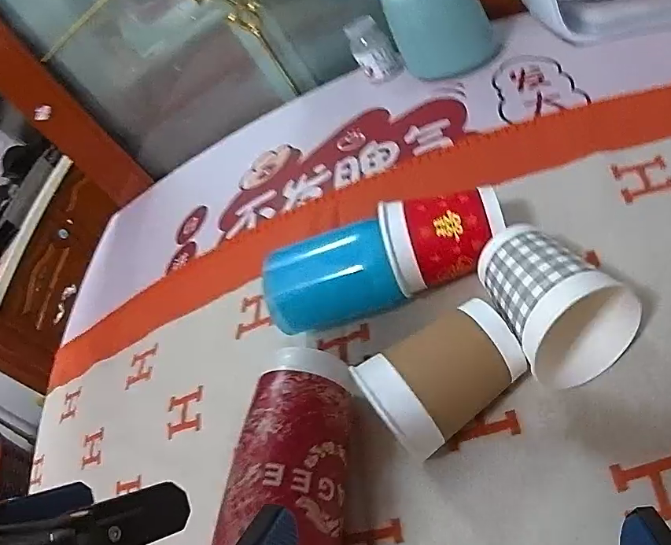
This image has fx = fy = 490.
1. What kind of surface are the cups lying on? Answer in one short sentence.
They are lying on a table covered with a beige cloth that has orange H shapes and an orange border.
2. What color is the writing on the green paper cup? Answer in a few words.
The cup is red, with gold writing.
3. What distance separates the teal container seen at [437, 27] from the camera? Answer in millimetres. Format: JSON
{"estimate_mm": 494}
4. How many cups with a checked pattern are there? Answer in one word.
One
